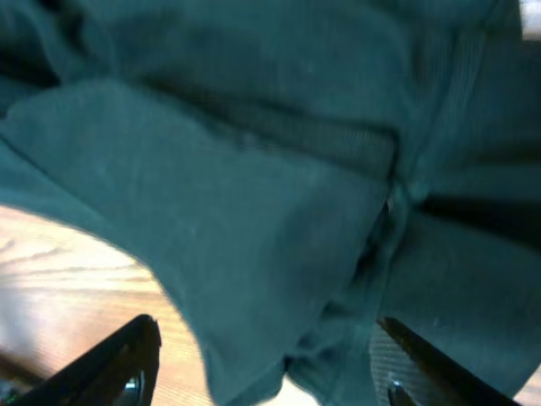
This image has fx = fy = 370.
Camera distance of the spot at (446, 240)?
A) 15.1 centimeters
B) 9.6 centimeters
C) 36.9 centimeters
D) 23.6 centimeters
Answer: A
Measure how much further back the spot at (27, 331) is relative to the spot at (388, 46).
A) 96.0 centimeters
B) 28.4 centimeters
C) 52.2 centimeters
Answer: B
Give me the range from the camera to the spot at (370, 210).
A) 32.6 centimeters
B) 16.6 centimeters
C) 23.3 centimeters
D) 11.8 centimeters
Answer: B
When you look at this photo, can you tell me which of the two, the spot at (494, 273) or the spot at (0, 268), is positioned farther away from the camera that took it?
A) the spot at (0, 268)
B) the spot at (494, 273)
Answer: A
So how far is the spot at (27, 331) from the spot at (494, 273)?
A) 29.7 centimeters
B) 48.3 centimeters
Answer: B
distance camera the spot at (442, 285)
A) 58.1 centimeters
B) 37.3 centimeters
C) 15.3 centimeters
D) 23.9 centimeters
Answer: C
